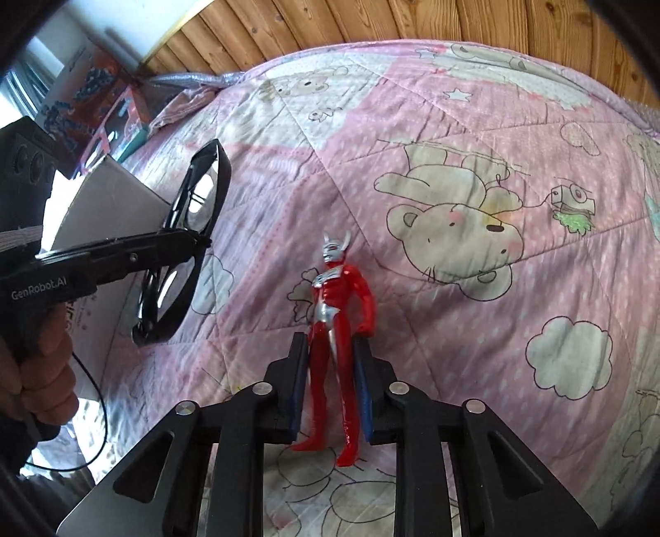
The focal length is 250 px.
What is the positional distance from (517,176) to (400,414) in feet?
0.543

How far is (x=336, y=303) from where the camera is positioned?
11.6 centimetres

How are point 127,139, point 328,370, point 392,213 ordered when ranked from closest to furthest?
point 328,370
point 392,213
point 127,139

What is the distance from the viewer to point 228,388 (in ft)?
0.490

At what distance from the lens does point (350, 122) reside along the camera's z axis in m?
0.208

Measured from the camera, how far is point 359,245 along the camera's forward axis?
0.154 m

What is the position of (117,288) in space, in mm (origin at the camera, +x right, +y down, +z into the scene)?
(-259, 18, 238)

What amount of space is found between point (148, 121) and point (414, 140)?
0.655 meters

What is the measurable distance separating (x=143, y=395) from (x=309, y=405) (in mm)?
184

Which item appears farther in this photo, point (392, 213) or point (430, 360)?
point (392, 213)

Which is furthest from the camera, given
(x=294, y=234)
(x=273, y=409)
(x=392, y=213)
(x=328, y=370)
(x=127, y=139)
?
(x=127, y=139)

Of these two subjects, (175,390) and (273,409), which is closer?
(273,409)

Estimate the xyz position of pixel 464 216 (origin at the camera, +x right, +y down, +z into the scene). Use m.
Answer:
(0.083, -0.035, 0.134)

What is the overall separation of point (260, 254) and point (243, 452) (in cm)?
14.8

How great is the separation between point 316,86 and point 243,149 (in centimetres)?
13.2

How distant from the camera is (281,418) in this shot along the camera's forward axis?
0.069 m

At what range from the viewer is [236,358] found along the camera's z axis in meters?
0.156

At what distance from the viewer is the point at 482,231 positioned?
0.127 meters

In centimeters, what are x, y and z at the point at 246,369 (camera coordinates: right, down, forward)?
(-5.1, 6.1, 15.0)

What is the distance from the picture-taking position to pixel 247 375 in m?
0.148

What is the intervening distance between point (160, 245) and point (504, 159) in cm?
23.2

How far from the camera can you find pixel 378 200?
162mm

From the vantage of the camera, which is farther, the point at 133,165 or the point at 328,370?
the point at 133,165
